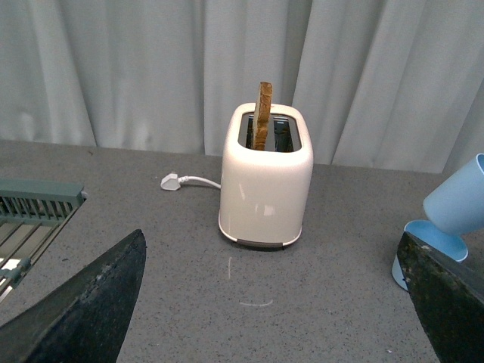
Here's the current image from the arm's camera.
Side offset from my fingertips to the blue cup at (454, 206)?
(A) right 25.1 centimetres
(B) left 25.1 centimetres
A

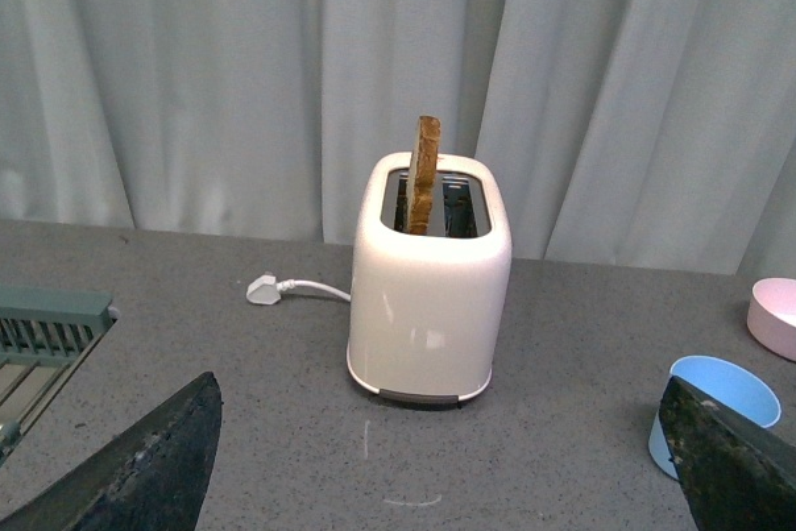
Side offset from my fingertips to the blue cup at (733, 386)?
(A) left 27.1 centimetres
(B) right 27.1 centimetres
B

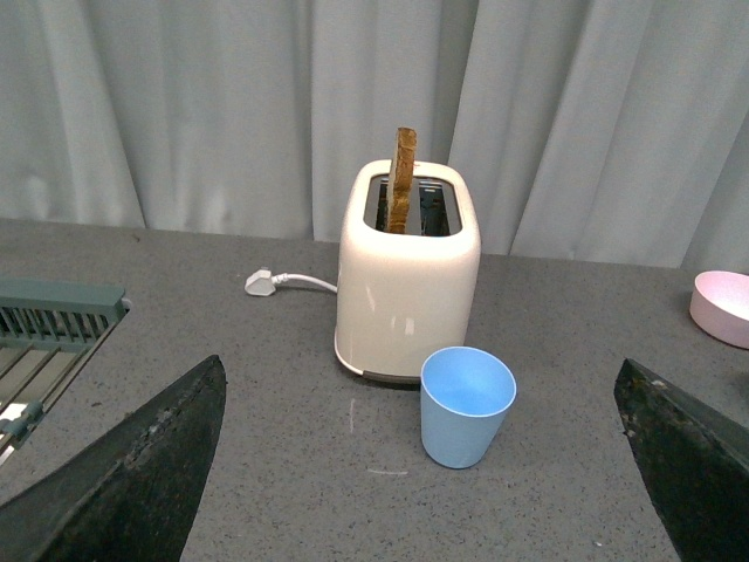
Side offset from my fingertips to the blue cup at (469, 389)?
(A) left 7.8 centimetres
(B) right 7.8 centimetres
B

